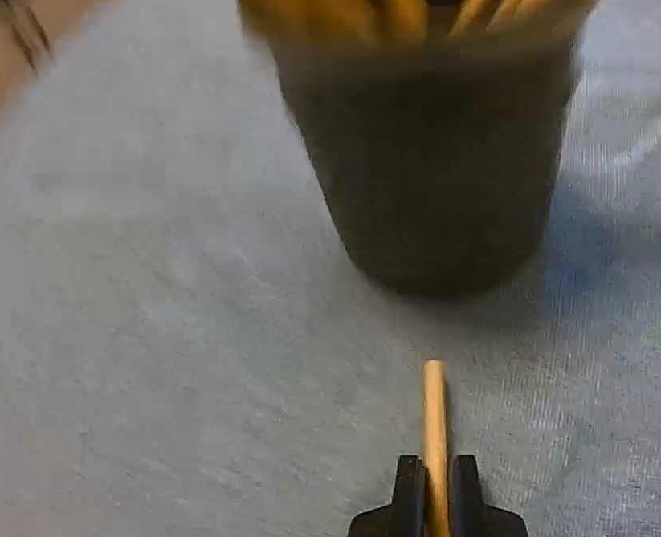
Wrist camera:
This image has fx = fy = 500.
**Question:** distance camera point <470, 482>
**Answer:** Roughly 0.101m from the viewpoint.

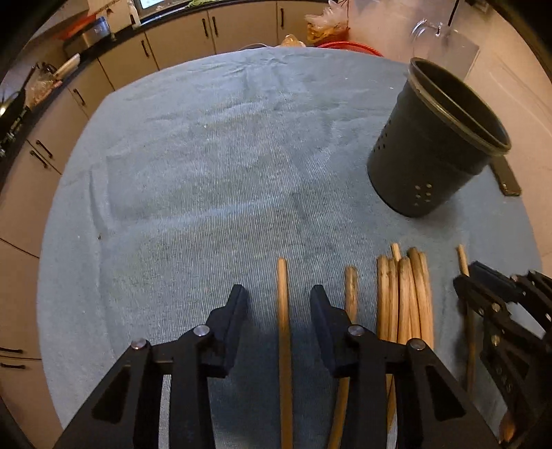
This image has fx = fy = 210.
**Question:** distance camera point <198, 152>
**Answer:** Roughly 0.165m from the viewpoint.

